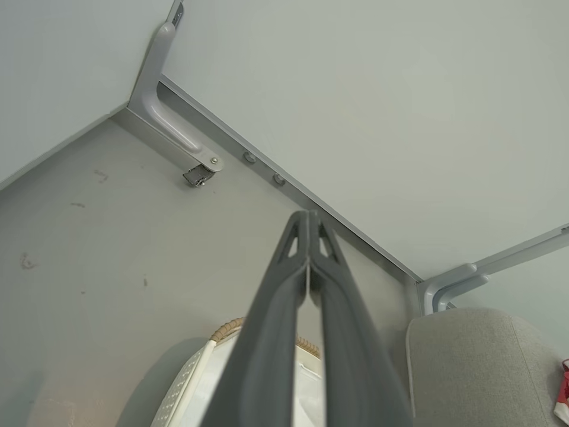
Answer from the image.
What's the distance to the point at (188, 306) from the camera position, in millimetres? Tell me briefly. The z-distance from the camera to the point at (188, 306) is 506 millimetres.
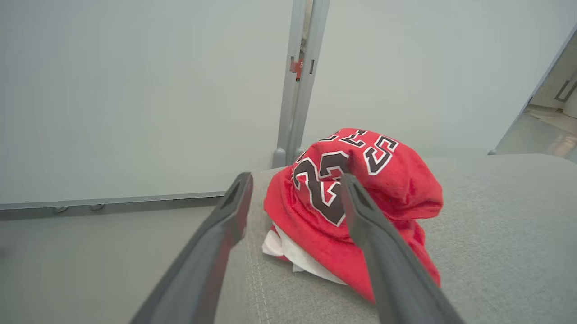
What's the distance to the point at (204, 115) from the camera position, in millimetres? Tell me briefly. The z-distance from the camera to the point at (204, 115) is 566 millimetres.
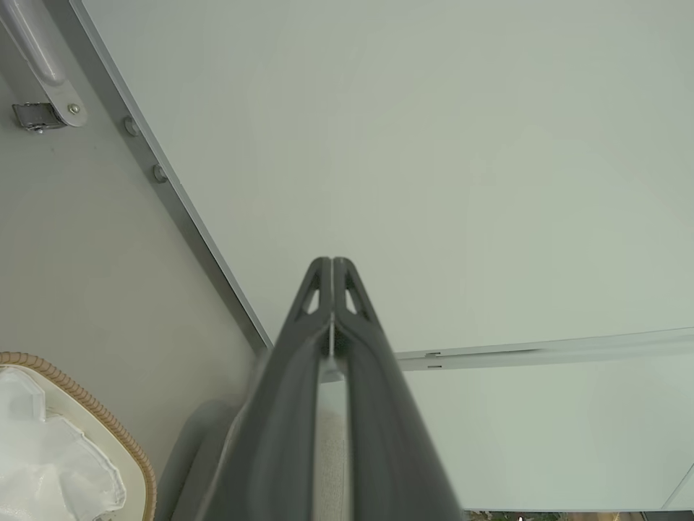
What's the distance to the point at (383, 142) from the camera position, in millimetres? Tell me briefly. The z-distance from the camera to the point at (383, 142) is 554 millimetres.
